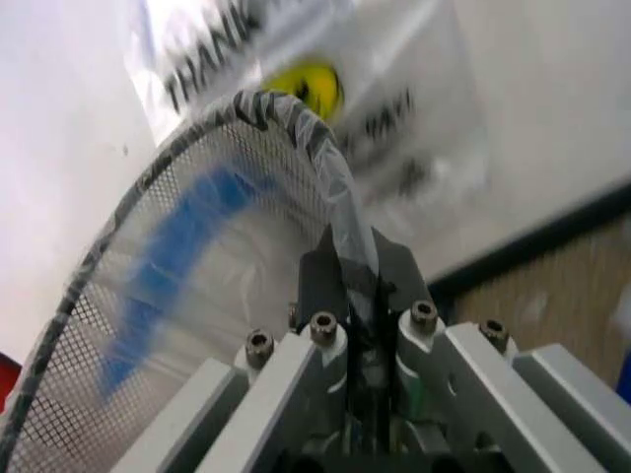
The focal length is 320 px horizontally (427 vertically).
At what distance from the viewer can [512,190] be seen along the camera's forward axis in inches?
17.53

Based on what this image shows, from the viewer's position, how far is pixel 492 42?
35.0 centimetres

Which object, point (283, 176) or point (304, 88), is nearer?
point (283, 176)

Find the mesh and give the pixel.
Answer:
(147,324)

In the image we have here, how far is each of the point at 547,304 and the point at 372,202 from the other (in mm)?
299

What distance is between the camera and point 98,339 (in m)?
0.20

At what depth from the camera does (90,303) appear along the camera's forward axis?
0.20m

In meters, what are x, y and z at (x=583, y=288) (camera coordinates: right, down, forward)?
(0.377, 0.051, 0.441)

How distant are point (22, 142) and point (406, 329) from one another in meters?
0.55

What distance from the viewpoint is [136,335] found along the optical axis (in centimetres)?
20.7

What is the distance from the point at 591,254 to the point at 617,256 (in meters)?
0.03

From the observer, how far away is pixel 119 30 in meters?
0.35

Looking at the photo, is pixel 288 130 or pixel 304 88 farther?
pixel 304 88

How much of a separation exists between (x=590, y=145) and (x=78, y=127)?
667 mm

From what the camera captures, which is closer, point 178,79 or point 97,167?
point 178,79

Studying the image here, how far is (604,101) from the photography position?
0.38 meters

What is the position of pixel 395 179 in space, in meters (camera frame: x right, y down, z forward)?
(0.094, -0.051, 0.365)

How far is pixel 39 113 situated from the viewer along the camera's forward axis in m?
0.41
